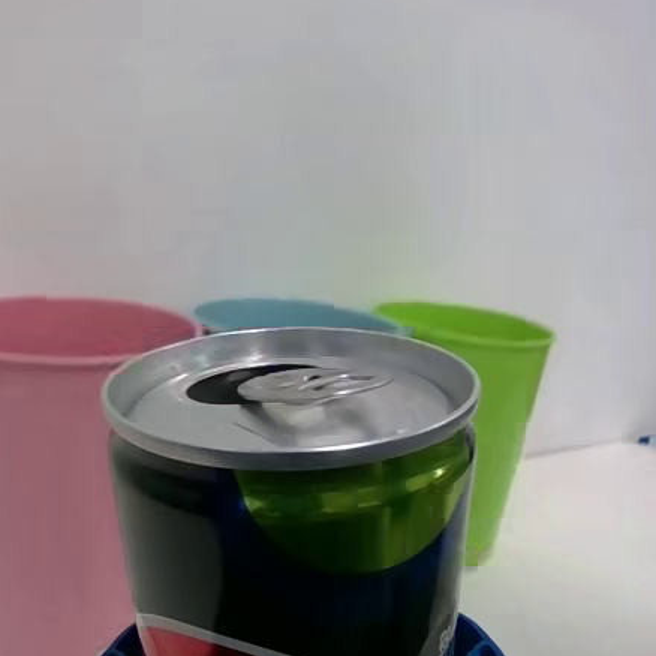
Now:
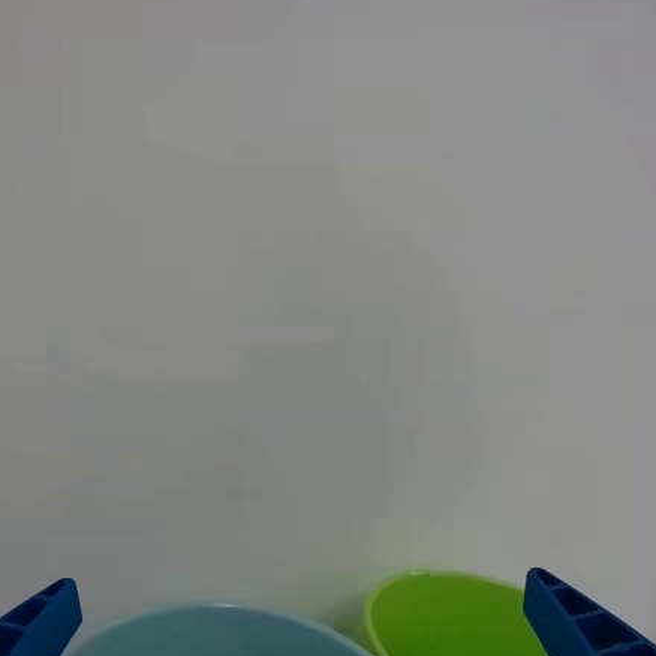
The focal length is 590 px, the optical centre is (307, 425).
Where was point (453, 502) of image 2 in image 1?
[437, 254]
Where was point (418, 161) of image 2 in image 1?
[385, 8]
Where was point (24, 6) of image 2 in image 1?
out of view
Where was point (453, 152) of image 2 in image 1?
[407, 0]
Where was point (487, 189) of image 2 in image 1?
[435, 24]
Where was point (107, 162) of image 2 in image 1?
[209, 25]
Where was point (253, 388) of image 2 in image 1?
[296, 160]
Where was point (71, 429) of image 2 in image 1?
[201, 180]
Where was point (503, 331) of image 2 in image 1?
[460, 126]
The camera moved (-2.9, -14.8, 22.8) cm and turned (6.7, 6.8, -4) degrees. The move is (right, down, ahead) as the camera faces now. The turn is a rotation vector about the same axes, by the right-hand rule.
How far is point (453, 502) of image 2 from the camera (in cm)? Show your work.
Match in image 1: (437, 254)
Lens distortion: small
Corrected for the turn = (437, 254) rotated by (-6.7, -6.8, 4) degrees = (371, 336)
Shift in y = 336 - 502 = -166 px
Pixels from centre = 336 - 425 = -89 px
Depth = (focal length * move down - pixels from centre * move ahead) / shift = (590 * (-14.8) - (-89) * 22.8) / (-166) = (-8732 - (-2029.2)) / (-166) = -6702.8 / (-166) = 40.4 cm
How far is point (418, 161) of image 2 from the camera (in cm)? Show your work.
Match in image 1: (385, 8)
Lens distortion: small
Corrected for the turn = (385, 8) rotated by (-6.7, -6.8, 4) degrees = (336, 111)
Shift in x = 336 - 418 = -82 px
Pixels from centre = 336 - 307 = 29 px
Depth = (focal length * move right - pixels from centre * move ahead) / shift = (590 * (-2.9) - 29 * 22.8) / (-82) = (-1711 - 661.2) / (-82) = -2372.2 / (-82) = 28.9 cm
